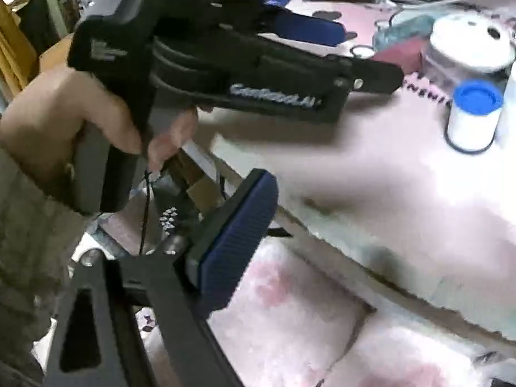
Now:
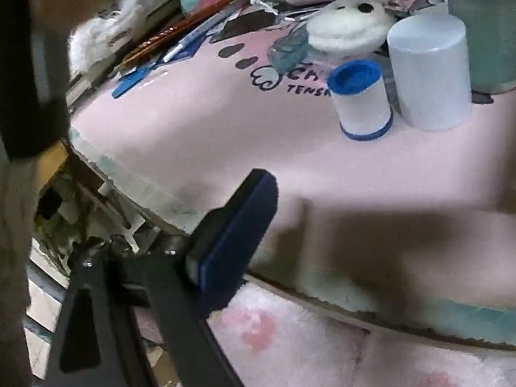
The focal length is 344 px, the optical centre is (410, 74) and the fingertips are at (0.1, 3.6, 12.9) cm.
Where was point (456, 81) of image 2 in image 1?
out of view
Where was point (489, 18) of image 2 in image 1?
out of view
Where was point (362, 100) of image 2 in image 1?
[478, 121]
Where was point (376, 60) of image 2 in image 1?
[495, 87]
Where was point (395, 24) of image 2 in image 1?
out of view
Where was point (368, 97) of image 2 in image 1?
[485, 120]
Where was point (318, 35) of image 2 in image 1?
[448, 46]
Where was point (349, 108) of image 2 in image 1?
[464, 124]
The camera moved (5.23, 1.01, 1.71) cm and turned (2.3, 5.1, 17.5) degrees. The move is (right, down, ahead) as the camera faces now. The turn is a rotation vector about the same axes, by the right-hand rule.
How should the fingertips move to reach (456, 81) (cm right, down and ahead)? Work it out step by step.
In image 1: out of view, so can't triangulate
Estimated depth ≈ 17.2 cm
Right of the camera = (x - centre x) × depth / focal length = (456 - 410) × 17.2 / 344 = 2.3 cm
Down from the camera = (y - centre y) × depth / focal length = (81 - 74) × 17.2 / 344 = 0.3 cm
From the fingertips = (right, down, depth) - fingertips = (2.3, 0.3, 17.2) - (0.1, 3.6, 12.9) = (2.2, -3.3, 4.3) cm
Between the fingers? no
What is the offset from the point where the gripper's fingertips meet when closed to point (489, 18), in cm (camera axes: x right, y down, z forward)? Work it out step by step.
In image 1: out of view, so can't triangulate
Estimated depth ≈ 16.7 cm
Right of the camera ≈ 4.0 cm
Down from the camera ≈ -2.8 cm
From the fingertips = (right, down, depth) - fingertips = (4.0, -2.8, 16.7) - (0.1, 3.6, 12.9) = (3.9, -6.4, 3.8) cm
Between the fingers? no
